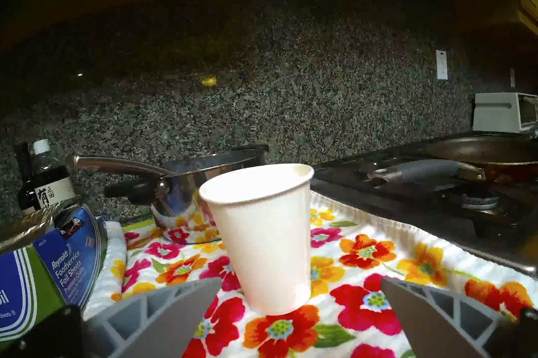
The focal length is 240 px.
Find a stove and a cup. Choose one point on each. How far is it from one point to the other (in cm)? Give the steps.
Stove: at (508, 223), depth ≈ 22.5 cm
Cup: at (258, 206), depth ≈ 14.7 cm
Offset in the image plane ≈ 23.8 cm
Depth offset = 22.5 − 14.7 = 7.8 cm
Distance = √(offset in the image plane² + depth offset²) = √(23.8² + 7.8²) = 25.0 cm
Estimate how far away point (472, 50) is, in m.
0.930
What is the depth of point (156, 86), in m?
0.470
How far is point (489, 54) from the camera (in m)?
1.003
